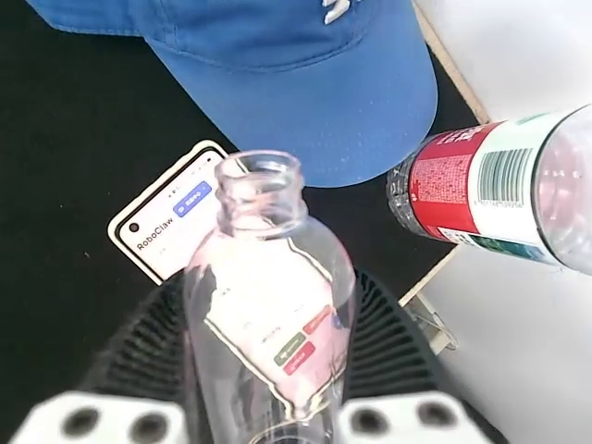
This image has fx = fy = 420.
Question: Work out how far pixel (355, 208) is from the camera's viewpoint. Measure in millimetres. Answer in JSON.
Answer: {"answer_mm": 260}

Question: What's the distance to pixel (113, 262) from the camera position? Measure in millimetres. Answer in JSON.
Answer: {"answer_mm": 226}

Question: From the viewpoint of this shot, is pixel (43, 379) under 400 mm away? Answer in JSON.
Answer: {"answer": true}

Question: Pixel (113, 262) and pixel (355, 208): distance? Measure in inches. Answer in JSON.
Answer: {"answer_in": 5.6}

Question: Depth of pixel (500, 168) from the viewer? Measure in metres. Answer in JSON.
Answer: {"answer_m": 0.184}

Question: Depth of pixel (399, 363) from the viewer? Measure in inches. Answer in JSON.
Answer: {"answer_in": 3.6}

